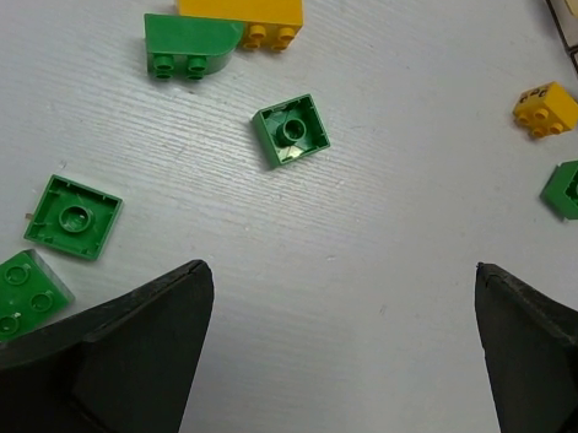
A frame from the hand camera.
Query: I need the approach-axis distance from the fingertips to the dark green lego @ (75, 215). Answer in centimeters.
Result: 6.5 centimeters
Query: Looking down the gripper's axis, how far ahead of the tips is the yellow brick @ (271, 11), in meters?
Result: 0.162 meters
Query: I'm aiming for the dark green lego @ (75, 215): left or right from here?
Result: Left
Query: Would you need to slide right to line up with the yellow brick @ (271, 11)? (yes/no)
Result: No
